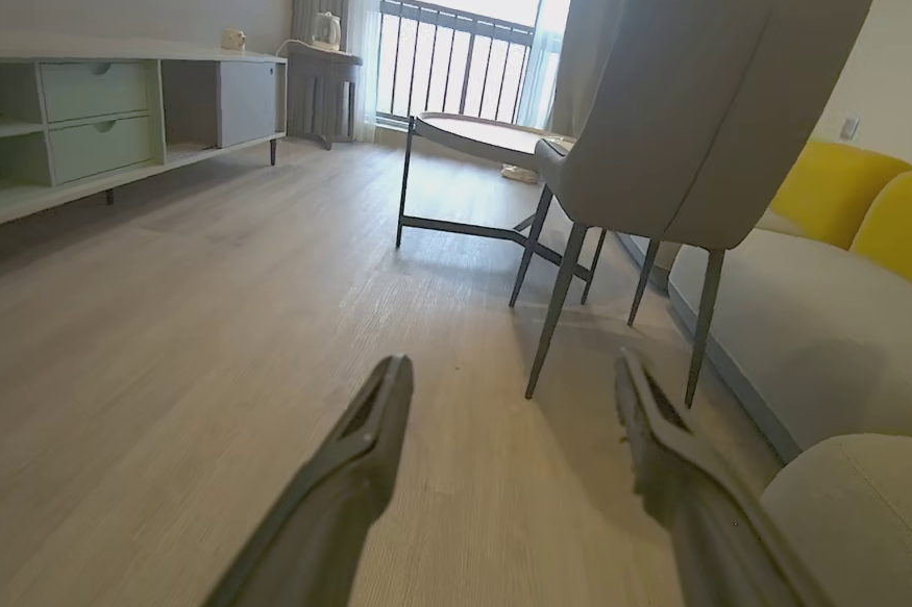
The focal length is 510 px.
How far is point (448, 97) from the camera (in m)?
3.695
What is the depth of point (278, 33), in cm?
304.5
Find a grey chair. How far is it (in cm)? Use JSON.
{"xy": [696, 99], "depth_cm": 86.1}
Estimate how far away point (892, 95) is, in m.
2.159
